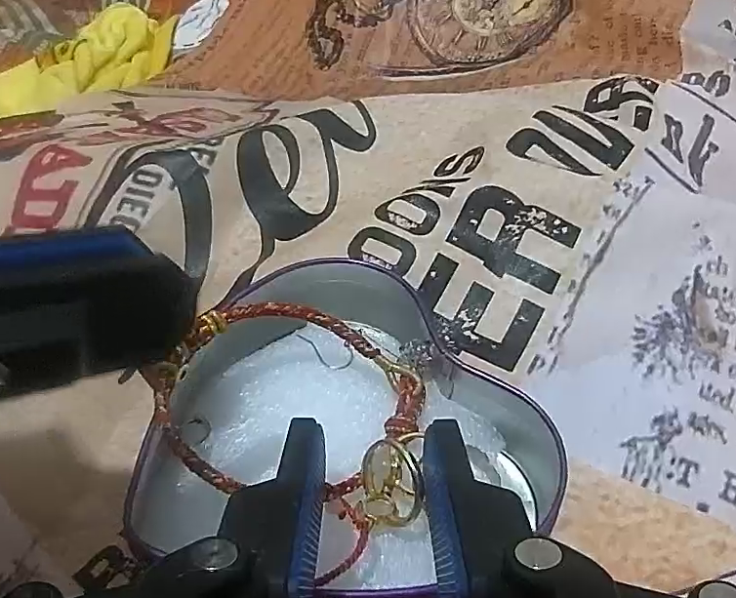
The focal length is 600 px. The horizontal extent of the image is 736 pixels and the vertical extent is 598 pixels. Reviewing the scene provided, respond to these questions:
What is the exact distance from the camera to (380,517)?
0.404 ft

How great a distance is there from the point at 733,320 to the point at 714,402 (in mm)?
34

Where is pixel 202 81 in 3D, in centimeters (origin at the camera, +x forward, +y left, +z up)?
(46.5, 13.7, 18.0)

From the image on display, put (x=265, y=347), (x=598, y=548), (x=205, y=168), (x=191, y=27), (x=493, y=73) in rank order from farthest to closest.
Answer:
(x=191, y=27)
(x=493, y=73)
(x=205, y=168)
(x=265, y=347)
(x=598, y=548)

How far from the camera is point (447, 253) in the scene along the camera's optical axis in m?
0.205

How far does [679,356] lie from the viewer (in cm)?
17.4

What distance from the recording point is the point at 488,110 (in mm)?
257

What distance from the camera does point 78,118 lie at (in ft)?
1.106

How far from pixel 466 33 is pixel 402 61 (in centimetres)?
5.4

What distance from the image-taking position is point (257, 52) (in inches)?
18.33

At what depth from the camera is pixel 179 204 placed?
9.28 inches

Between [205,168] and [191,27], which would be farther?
[191,27]

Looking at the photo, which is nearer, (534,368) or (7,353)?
(7,353)

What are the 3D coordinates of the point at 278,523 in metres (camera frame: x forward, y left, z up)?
(0.085, 0.013, -0.033)

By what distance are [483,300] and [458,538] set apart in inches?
4.91

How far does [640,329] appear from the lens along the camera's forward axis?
0.184 meters

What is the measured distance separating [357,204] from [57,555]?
16.6cm

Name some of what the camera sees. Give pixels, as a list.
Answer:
- braided red cord bracelet [276, 310]
